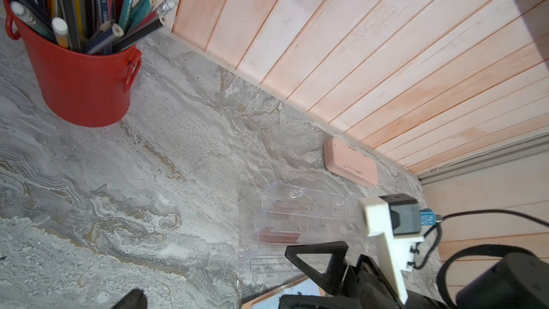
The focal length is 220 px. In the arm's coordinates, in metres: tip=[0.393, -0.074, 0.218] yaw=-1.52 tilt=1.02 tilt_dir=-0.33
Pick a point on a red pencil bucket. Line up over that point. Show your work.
Red pencil bucket: at (82, 76)
Going straight down, the gripper lands at: (163, 287)
Gap right in the image ≈ -0.114 m
Gap up in the image ≈ 0.163 m
Image right, in the arm's axes = (cos(yaw), sin(yaw)) = (cos(-1.52), sin(-1.52)) = (0.051, -0.999)
Image up, in the arm's axes = (-sin(yaw), cos(yaw)) = (0.999, 0.051)
Move = gap right × image right + gap up × image up = -0.114 × (0.051, -0.999) + 0.163 × (0.999, 0.051) = (0.157, 0.122) m
Target = tip + move = (0.393, -0.074) + (0.157, 0.122) = (0.550, 0.048) m
Distance to move = √(0.157² + 0.122²) = 0.199 m
Already lined up (within 0.02 m)? 0.199 ≥ 0.02, so no
